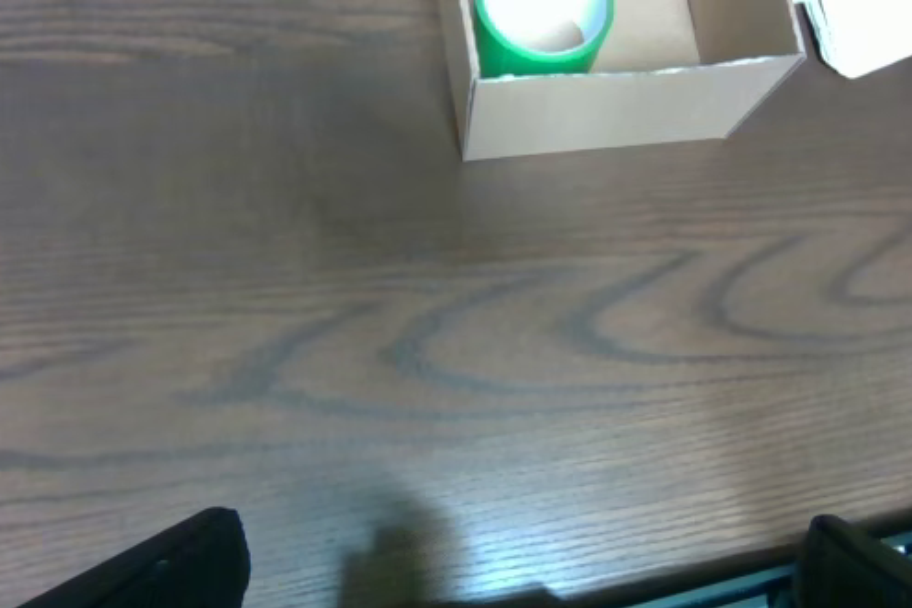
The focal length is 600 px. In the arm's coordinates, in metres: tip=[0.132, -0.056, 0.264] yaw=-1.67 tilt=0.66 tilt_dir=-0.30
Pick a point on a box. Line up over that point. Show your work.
Box: pixel (688, 85)
Going straight down, the gripper lands at: (446, 470)
Gap right in the image: about 0.125 m
Gap up in the image: about 0.215 m
Image right, in the arm's axes = (cos(yaw), sin(yaw)) = (cos(-1.67), sin(-1.67)) = (-0.099, -0.995)
Image up, in the arm's axes = (-sin(yaw), cos(yaw)) = (0.995, -0.099)
Move = gap right * image right + gap up * image up = 0.125 * (-0.099, -0.995) + 0.215 * (0.995, -0.099) = (0.202, -0.146) m
Goal = tip + move = (0.132, -0.056) + (0.202, -0.146) = (0.334, -0.202) m
Length of the move = sqrt(0.202^2 + (-0.146)^2) = 0.249 m
Lined up to begin with (within 0.02 m)? 0.249 >= 0.02, so no
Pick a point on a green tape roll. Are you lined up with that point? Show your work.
Green tape roll: pixel (548, 30)
Going straight down, the gripper lands at: (446, 470)
Gap right in the image: about 0.061 m
Gap up in the image: about 0.305 m
Image right, in the arm's axes = (cos(yaw), sin(yaw)) = (cos(-1.67), sin(-1.67)) = (-0.099, -0.995)
Image up, in the arm's axes = (-sin(yaw), cos(yaw)) = (0.995, -0.099)
Move = gap right * image right + gap up * image up = 0.061 * (-0.099, -0.995) + 0.305 * (0.995, -0.099) = (0.297, -0.091) m
Goal = tip + move = (0.132, -0.056) + (0.297, -0.091) = (0.429, -0.147) m
Length of the move = sqrt(0.297^2 + (-0.091)^2) = 0.311 m
Lined up (within 0.02 m)? 0.311 >= 0.02, so no
